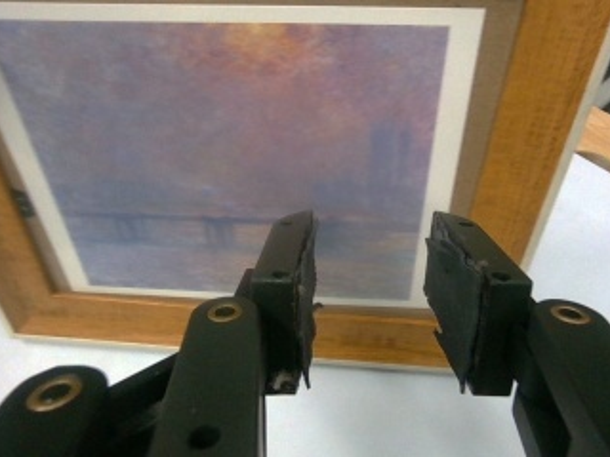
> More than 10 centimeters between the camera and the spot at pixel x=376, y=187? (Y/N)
Y
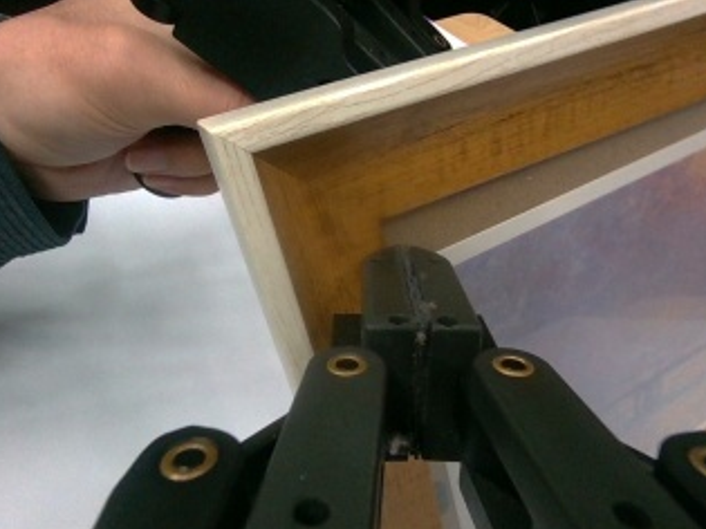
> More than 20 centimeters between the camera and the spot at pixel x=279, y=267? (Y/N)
N
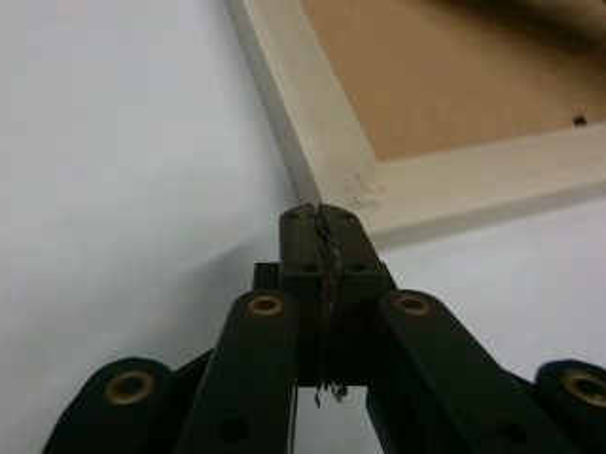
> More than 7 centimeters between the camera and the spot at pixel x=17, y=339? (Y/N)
Y
